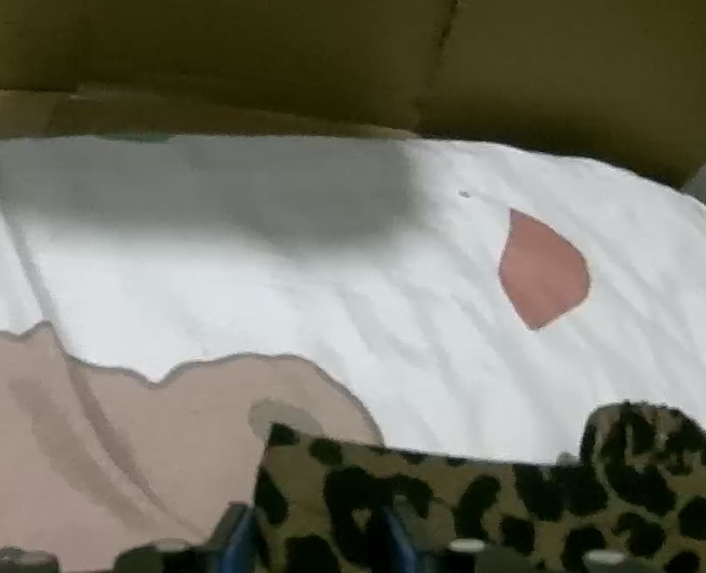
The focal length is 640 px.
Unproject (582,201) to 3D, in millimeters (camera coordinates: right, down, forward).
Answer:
(131, -51, 343)

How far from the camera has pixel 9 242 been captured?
220 millimetres

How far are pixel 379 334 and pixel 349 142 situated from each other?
0.126 metres

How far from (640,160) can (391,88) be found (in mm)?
183

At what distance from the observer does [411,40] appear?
0.318m

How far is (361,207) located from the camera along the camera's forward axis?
29.2 centimetres

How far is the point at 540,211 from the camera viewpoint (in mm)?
328

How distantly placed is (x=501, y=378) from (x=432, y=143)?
154mm

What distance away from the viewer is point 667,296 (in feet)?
1.031

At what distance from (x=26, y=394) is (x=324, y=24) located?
0.230 m

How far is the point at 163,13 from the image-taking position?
0.960ft

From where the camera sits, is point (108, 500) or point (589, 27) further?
point (589, 27)

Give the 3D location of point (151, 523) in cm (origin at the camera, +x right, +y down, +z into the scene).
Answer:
(-5.9, 6.9, 16.9)

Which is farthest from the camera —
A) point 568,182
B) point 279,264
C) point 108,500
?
point 568,182

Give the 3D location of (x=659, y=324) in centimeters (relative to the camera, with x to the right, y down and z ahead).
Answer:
(15.9, 1.6, 29.8)

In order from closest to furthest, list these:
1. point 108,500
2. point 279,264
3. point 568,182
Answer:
point 108,500, point 279,264, point 568,182

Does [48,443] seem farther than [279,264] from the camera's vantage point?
No

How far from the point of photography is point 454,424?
0.740 feet

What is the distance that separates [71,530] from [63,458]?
2.4cm

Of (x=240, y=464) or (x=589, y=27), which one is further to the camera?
(x=589, y=27)

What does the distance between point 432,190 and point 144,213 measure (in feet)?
0.470

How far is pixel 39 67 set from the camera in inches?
11.99

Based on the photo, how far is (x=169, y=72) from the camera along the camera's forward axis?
31.9 cm
